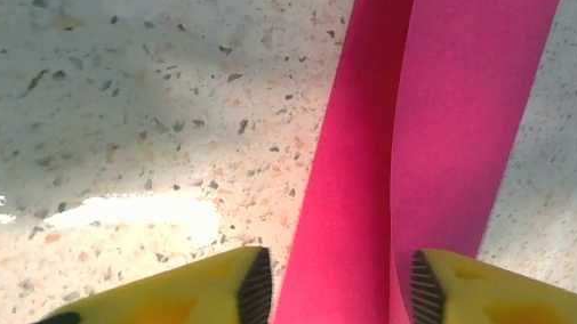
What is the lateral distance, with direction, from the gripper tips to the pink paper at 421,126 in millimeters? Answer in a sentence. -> The left/right gap between the gripper fingers and the pink paper at 421,126 measures 27 mm to the right.
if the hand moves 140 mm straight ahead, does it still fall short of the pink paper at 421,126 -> No
